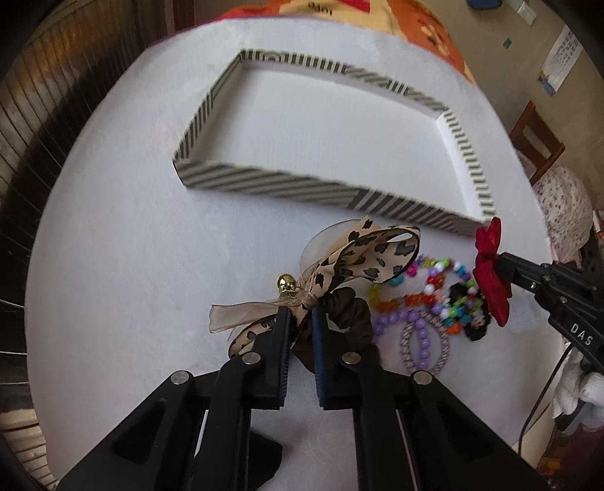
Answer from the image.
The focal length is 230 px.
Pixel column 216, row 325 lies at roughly 134 mm from the camera.
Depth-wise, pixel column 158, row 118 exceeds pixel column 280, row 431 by 67 mm.
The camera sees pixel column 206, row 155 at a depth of 189 mm.
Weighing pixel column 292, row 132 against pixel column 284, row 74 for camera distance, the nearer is pixel column 292, row 132.
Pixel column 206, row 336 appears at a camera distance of 146 mm.
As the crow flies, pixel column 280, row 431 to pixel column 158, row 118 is 331 mm.
